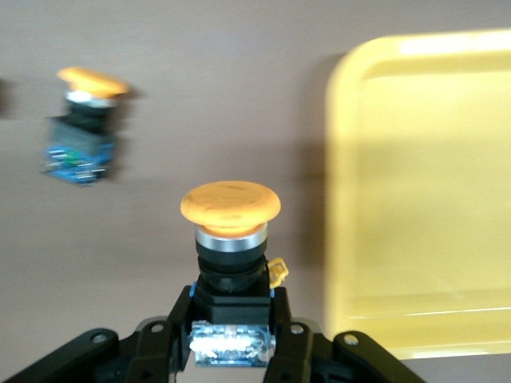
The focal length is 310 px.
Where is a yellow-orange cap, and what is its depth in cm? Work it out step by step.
Location: (229, 207)
Opposite edges: (181, 212), (279, 204)
Size in the image = √((279 − 181)² + (212 − 204)²) = 98 px
Real size ≈ 4.0 cm
Distance from the camera = focal length × real size / size in the image = 310 × 4.0 / 98 = 12.7 cm
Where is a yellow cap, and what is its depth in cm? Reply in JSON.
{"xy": [101, 85], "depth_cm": 20.8}
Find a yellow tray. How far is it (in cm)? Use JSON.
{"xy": [417, 270], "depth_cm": 28.2}
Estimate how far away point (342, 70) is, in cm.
20.5
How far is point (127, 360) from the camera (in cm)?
10.6
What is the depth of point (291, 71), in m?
0.234
